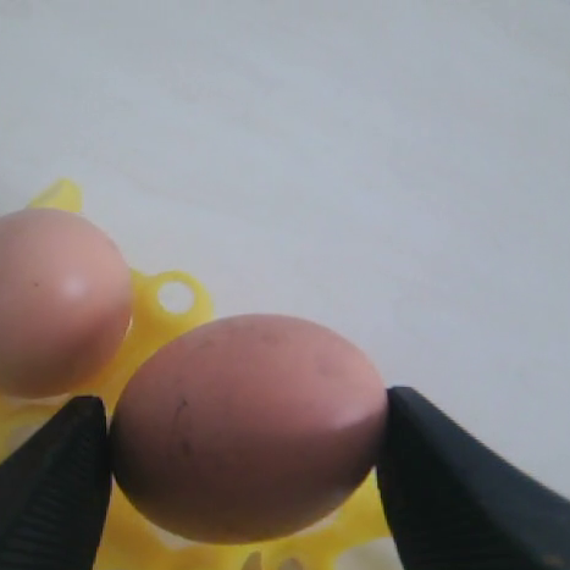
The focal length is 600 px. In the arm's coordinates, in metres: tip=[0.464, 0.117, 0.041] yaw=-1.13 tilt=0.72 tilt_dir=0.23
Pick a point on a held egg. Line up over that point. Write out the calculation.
Held egg: pixel (249, 421)
Spot straight below the gripper: (241, 438)
Offset right in the picture ~ -0.004 m
Offset up in the picture ~ 0.001 m
Picture right, in the arm's axes = (cos(yaw), sin(yaw)) = (cos(-1.13), sin(-1.13)) = (0.427, -0.904)
Picture up, in the arm's axes = (-sin(yaw), cos(yaw)) = (0.904, 0.427)
Move = offset right * picture right + offset up * picture up = -0.004 * (0.427, -0.904) + 0.001 * (0.904, 0.427) = (-0.001, 0.004) m
Target = tip + move = (0.464, 0.117) + (-0.001, 0.004) = (0.463, 0.121) m
Distance to move = sqrt((-0.001)**2 + 0.004**2) = 0.004 m
Lined up already (within 0.02 m)? 0.004 < 0.02, so yes
